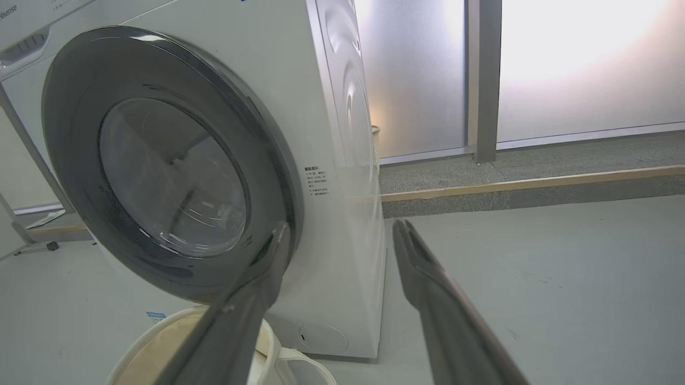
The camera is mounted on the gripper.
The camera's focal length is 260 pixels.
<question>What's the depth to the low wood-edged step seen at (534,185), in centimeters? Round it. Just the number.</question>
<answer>99</answer>
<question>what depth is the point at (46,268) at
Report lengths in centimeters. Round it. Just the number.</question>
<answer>138</answer>
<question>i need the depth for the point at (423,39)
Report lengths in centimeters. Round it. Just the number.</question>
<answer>114</answer>
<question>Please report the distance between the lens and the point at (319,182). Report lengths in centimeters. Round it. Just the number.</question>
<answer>41</answer>
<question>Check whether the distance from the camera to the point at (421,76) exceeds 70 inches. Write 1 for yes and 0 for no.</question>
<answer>0</answer>
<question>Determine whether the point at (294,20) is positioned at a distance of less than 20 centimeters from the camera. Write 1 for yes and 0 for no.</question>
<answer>0</answer>
